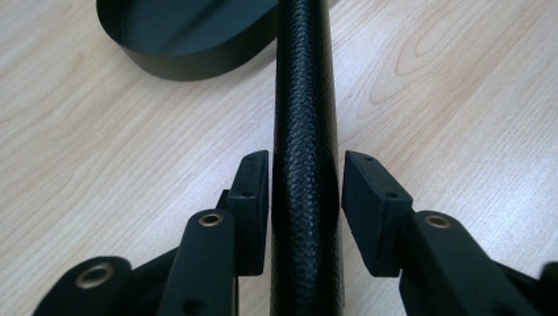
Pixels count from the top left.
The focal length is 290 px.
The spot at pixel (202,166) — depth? 201 millimeters
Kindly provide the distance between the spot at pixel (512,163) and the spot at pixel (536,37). 99 millimeters
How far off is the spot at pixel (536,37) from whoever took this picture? 199 millimeters
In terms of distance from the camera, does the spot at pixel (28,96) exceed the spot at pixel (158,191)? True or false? True
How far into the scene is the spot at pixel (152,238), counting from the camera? 188 millimeters
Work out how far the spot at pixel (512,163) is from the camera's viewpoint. 174 millimeters
